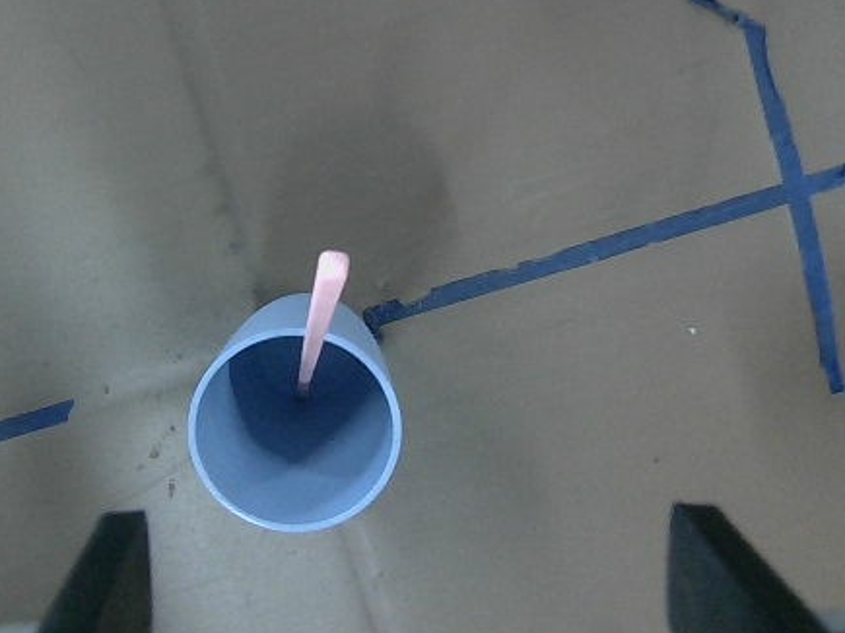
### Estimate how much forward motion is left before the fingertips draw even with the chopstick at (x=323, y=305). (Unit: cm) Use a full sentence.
The approach-axis offset between the TCP and the chopstick at (x=323, y=305) is 17 cm.

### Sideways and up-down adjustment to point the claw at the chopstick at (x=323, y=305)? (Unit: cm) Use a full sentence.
The alignment correction needed for the chopstick at (x=323, y=305) in the gripper frame is 2 cm to the left and 1 cm up.

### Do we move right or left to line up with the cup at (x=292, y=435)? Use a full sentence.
To bring the tool in line with the cup at (x=292, y=435), nudge it left.

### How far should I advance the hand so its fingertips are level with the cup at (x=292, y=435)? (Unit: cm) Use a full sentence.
The approach depth from the fingertips to the cup at (x=292, y=435) is about 24 cm.

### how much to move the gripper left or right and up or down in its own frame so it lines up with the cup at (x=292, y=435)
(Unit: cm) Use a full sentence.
The alignment correction needed for the cup at (x=292, y=435) in gripper coordinates is 3 cm to the left and 7 cm down.

